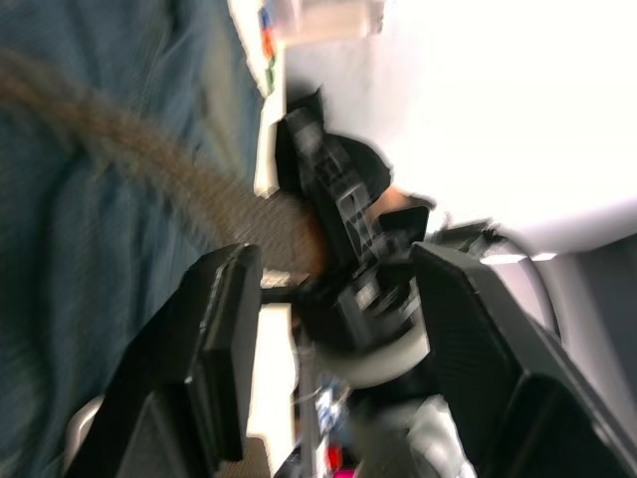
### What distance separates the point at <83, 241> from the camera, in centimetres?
Maybe 16.9 centimetres.

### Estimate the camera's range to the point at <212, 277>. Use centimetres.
It's about 7.2 centimetres away.

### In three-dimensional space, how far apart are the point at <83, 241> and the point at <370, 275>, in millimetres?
approx 124 millimetres

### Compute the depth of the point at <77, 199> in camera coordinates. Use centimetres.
Depth: 16.8 centimetres.

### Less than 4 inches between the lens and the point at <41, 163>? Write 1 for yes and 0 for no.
0

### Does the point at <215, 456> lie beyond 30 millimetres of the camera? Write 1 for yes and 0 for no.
1

